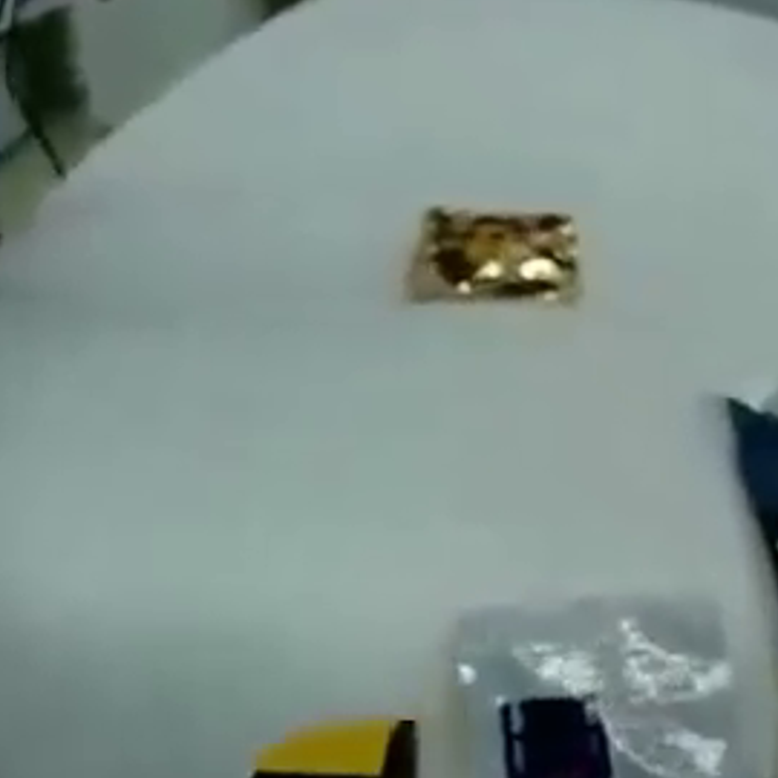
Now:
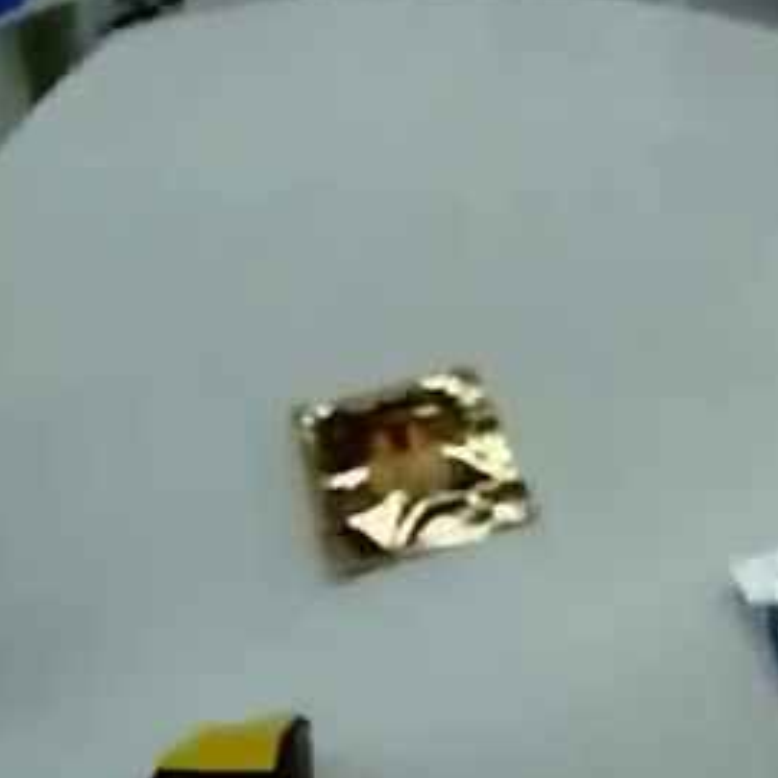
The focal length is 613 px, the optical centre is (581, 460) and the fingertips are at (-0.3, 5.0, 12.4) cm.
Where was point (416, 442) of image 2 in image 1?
[508, 243]
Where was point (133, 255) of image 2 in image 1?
[340, 114]
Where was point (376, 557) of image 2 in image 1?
[444, 296]
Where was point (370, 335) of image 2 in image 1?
[502, 182]
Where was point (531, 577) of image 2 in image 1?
[560, 339]
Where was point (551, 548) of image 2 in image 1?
[582, 324]
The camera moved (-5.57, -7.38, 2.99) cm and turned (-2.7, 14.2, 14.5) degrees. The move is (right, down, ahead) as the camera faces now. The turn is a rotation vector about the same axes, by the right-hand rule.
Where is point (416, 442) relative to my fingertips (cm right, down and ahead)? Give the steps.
Same point in image 1: (508, 243)
Lens distortion: small
With the camera's turn undone = (508, 243) rotated by (2.7, -14.2, -14.5) degrees = (282, 240)
Parallax in y = 240 - 442 = -202 px
Pixels from centre = 240 - 460 = -220 px
Depth = (focal length * move down - pixels from centre * move ahead) / parallax = (613 * (-7.38) - (-220) * 2.99) / (-202) = (-4523.94 - (-657.8)) / (-202) = -3866.14 / (-202) = 19.1 cm
Right of the camera: about -5.3 cm
Down from the camera: about -0.6 cm
From the fingertips = (right, down, depth) - fingertips = (-5.3, -0.6, 19.1) - (-0.3, 5.0, 12.4) = (-5.0, -5.6, 6.7) cm
Would the fingertips close on that exact spot? no
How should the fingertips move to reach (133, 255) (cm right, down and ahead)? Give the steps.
Same point in image 1: (340, 114)
Lens distortion: too large to triangulate
Estimated depth: about 21.5 cm
Right of the camera: about -20.7 cm
Down from the camera: about -9.5 cm
From the fingertips = (right, down, depth) - fingertips = (-20.7, -9.5, 21.5) - (-0.3, 5.0, 12.4) = (-20.4, -14.5, 9.1) cm
Would the fingertips close on that exact spot? no
